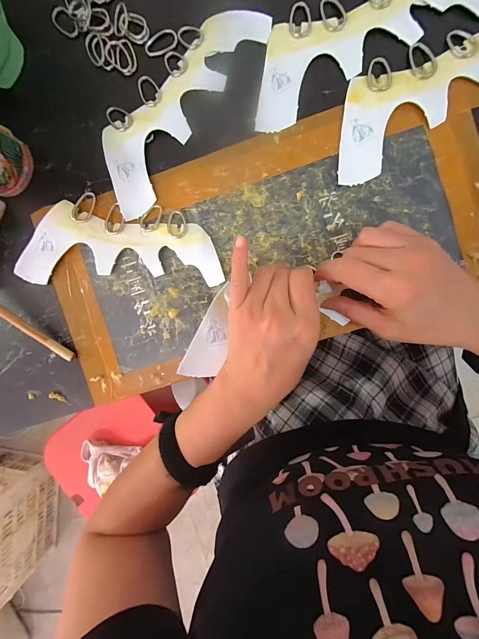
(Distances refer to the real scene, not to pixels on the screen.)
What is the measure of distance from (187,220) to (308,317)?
16.1 centimetres

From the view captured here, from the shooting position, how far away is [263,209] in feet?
0.91

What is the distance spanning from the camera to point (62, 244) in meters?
0.30

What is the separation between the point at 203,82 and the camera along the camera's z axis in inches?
10.66

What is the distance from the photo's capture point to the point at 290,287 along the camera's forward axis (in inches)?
8.82

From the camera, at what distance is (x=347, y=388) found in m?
0.36

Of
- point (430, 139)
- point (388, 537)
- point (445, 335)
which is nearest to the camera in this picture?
point (388, 537)

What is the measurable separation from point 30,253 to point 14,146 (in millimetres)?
106

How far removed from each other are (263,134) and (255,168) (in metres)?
0.03

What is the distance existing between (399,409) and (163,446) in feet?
0.89

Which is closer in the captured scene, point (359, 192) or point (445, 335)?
point (445, 335)

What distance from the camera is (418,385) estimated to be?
366mm

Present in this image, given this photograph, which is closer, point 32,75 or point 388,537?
point 388,537

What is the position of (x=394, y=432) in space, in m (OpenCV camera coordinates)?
(0.183, 0.133, 0.341)

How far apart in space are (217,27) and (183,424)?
0.38 meters

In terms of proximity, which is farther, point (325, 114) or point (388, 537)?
point (325, 114)

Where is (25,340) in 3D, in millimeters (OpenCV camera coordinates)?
(-242, 23, 328)

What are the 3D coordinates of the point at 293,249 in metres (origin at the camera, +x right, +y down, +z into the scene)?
(0.053, -0.070, 0.278)

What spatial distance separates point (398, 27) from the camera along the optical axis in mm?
247

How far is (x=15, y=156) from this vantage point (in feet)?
0.93

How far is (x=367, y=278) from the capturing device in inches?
8.31

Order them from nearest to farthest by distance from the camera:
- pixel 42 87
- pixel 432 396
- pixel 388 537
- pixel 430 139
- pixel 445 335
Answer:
pixel 388 537 < pixel 445 335 < pixel 430 139 < pixel 42 87 < pixel 432 396

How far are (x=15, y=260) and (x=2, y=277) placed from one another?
3.2cm
